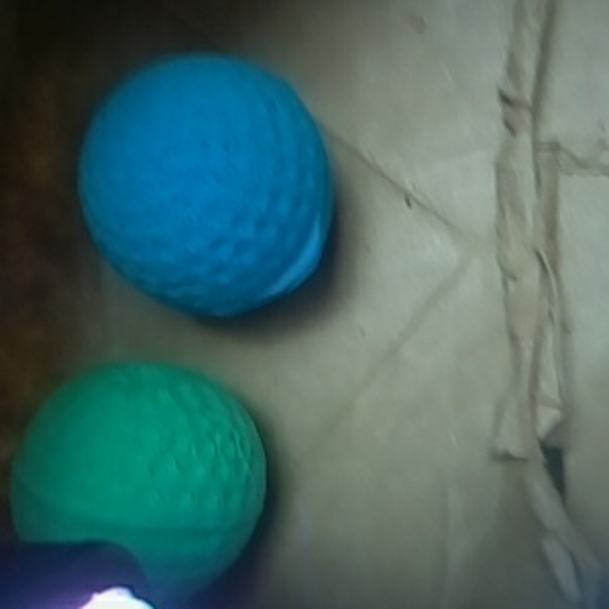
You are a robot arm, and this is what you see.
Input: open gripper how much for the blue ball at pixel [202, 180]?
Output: About 3.9 centimeters.
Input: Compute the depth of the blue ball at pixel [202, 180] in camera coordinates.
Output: About 9.6 centimeters.
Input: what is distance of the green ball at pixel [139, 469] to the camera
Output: About 9.9 centimeters.
